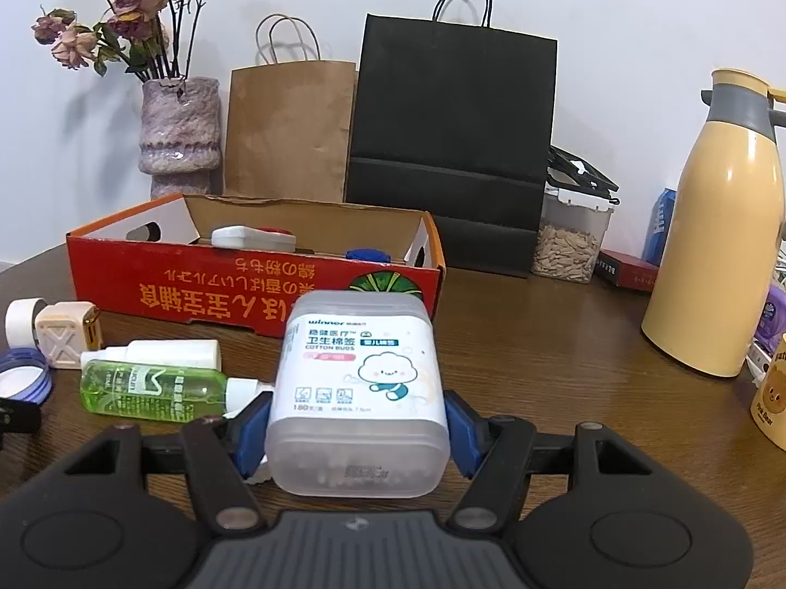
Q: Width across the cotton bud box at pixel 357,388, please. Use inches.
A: 2 inches.
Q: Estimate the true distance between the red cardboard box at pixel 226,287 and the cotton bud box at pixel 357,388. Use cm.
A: 20 centimetres.
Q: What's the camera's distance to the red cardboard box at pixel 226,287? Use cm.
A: 30 centimetres.
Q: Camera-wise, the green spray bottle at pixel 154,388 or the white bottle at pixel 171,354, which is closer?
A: The green spray bottle.
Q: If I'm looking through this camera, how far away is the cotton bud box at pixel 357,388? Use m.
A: 0.13 metres.
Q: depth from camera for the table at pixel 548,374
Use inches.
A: 12 inches.
